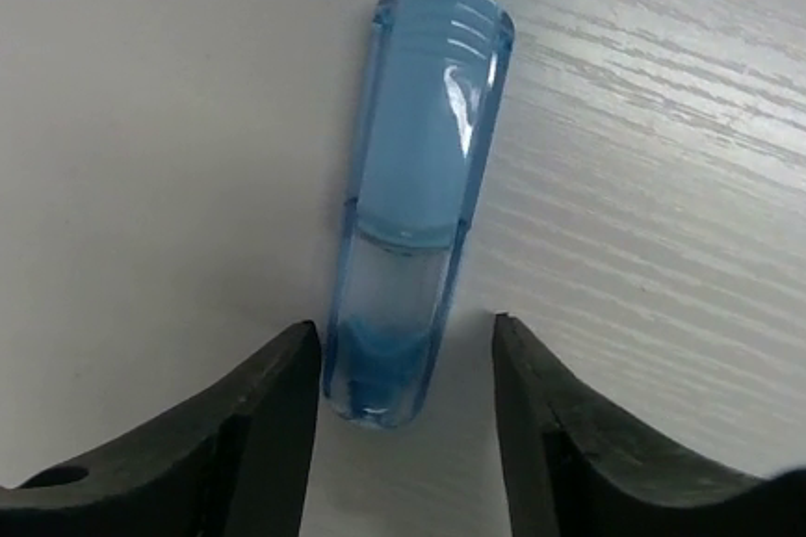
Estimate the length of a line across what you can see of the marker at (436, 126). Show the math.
True size: about 2.5 cm
Edges: (360, 111), (491, 137)
Size in the image = sqrt((491 - 360)^2 + (137 - 111)^2) = 134 px
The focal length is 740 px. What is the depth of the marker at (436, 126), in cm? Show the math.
Depth = focal length * true size / size in the image = 740 * 2.5 / 134 = 13.8 cm
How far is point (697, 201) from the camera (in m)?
0.144
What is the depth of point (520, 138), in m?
0.144
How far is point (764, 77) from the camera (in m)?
0.140
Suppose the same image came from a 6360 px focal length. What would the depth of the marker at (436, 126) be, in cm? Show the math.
Depth = focal length * true size / size in the image = 6360 * 2.5 / 134 = 118.7 cm
